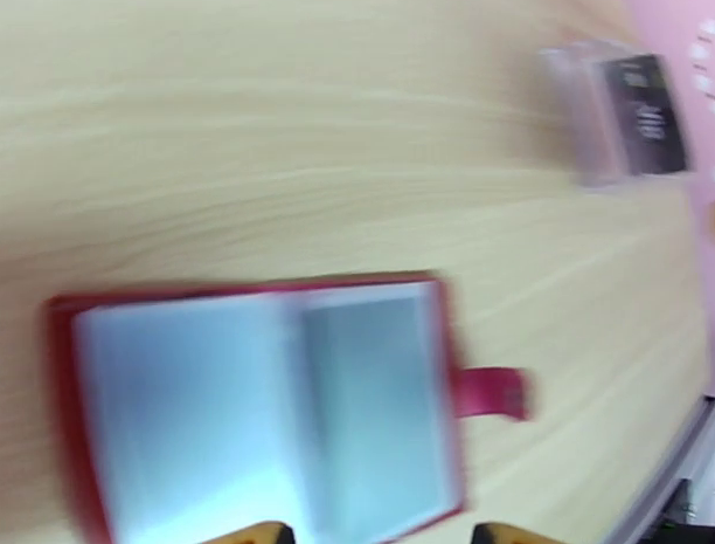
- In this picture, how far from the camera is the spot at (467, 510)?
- About 203 mm.
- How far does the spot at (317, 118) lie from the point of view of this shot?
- About 185 mm from the camera.
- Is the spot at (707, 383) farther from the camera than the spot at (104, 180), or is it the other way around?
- The spot at (707, 383) is farther.
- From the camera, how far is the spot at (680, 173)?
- The camera is 286 mm from the spot at (680, 173).
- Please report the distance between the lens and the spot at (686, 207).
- Close to 478 mm.
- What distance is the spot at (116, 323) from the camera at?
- Roughly 126 mm from the viewpoint.
